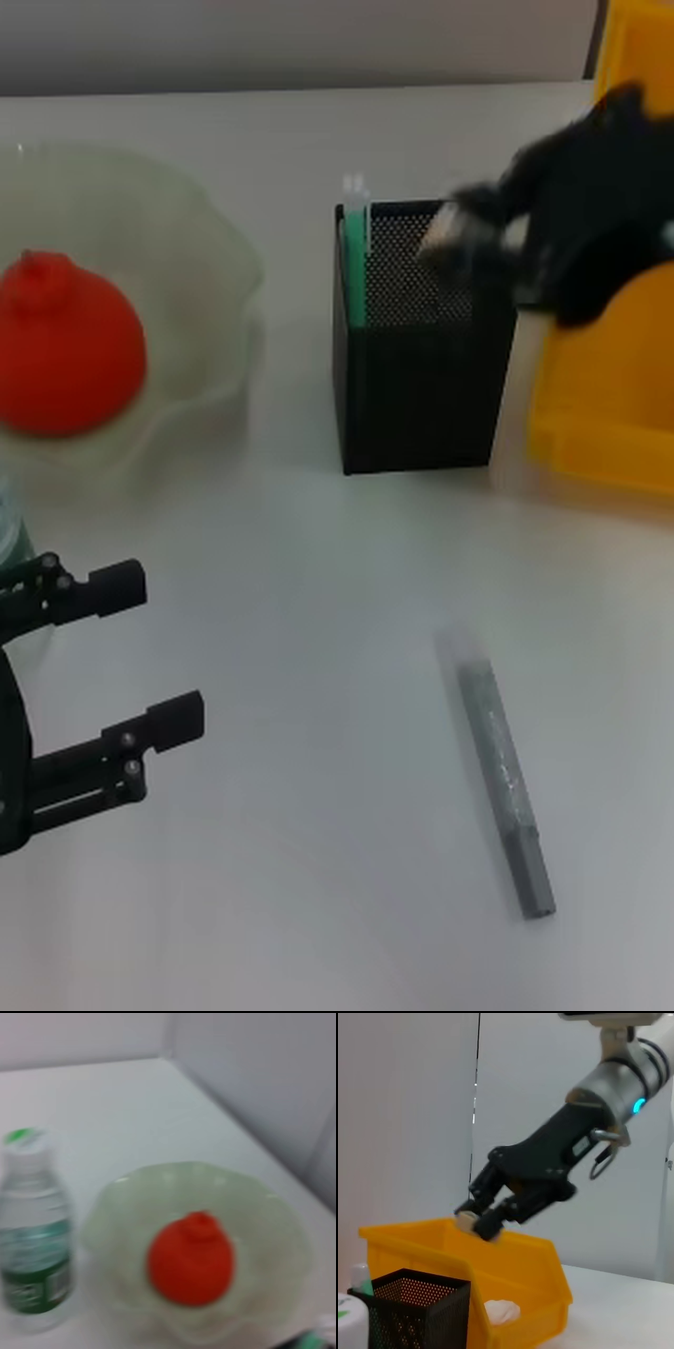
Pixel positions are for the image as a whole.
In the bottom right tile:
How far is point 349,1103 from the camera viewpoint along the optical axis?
617 millimetres

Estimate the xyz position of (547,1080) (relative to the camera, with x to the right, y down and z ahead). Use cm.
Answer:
(8.7, -21.0, 88.8)

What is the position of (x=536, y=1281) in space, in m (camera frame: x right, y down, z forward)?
(0.036, 0.121, 0.510)

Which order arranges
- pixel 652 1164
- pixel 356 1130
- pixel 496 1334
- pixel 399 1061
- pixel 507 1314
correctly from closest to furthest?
1. pixel 496 1334
2. pixel 507 1314
3. pixel 356 1130
4. pixel 399 1061
5. pixel 652 1164

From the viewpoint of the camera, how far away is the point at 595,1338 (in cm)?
52.5

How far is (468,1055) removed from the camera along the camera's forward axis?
905 millimetres

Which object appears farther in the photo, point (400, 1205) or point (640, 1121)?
point (640, 1121)

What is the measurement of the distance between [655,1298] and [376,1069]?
0.57 m

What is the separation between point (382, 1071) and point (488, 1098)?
0.30 meters

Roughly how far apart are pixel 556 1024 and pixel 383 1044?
1.224 feet

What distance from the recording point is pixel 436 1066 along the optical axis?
2.642 feet

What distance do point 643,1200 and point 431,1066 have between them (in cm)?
47.7

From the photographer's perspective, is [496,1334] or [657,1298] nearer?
[496,1334]

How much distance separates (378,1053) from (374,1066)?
21mm

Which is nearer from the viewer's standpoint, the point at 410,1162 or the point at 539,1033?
the point at 410,1162

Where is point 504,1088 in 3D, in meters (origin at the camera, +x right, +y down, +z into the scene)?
(-0.004, -0.200, 0.921)

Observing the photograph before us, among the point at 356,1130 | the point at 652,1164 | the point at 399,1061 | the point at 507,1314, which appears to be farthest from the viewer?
the point at 652,1164

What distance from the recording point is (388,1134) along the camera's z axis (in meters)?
0.69

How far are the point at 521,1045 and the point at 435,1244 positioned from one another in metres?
0.50

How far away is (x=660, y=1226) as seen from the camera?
0.86 metres

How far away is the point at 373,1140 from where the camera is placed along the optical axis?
66.5 cm

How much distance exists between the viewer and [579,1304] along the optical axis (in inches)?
25.16

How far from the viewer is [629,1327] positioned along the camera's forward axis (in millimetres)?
565
